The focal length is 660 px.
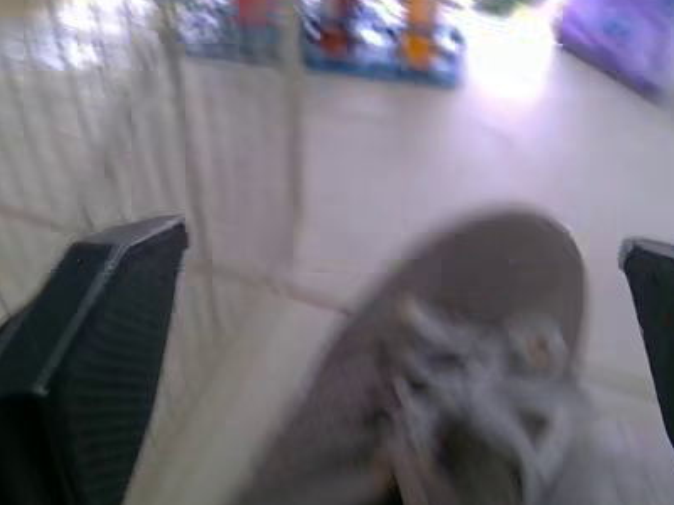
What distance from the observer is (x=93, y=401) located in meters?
0.07

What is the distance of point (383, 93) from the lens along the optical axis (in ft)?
1.60

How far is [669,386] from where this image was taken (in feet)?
0.29

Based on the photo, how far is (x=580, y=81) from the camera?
0.50 metres

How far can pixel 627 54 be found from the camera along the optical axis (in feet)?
1.63

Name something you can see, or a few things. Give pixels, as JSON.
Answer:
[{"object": "taupe shoe", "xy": [447, 369]}]

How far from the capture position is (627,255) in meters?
0.10

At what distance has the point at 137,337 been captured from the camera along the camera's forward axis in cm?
7.9

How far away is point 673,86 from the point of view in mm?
473
